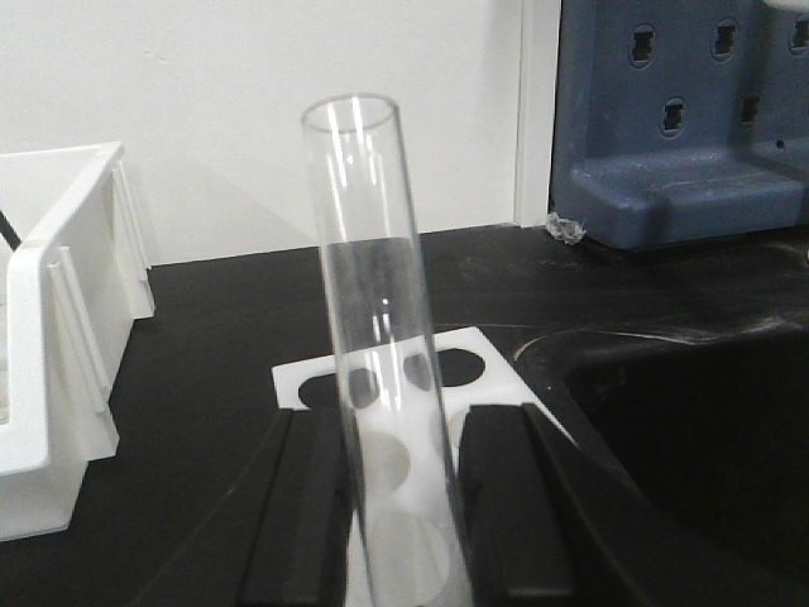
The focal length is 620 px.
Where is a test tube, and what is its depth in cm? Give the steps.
Location: (395, 424)
Edge pixels: (336, 362), (432, 347)
Apparent size = √((432 - 336)² + (362 - 347)²) = 97 px
Actual size ≈ 1.7 cm
Distance from the camera = focal length · actual size / apparent size = 620 · 1.7 / 97 = 10.9 cm
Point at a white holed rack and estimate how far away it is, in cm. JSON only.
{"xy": [73, 287], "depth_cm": 26.3}
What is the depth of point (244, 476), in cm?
8.9
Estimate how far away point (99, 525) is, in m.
0.26
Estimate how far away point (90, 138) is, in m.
0.45
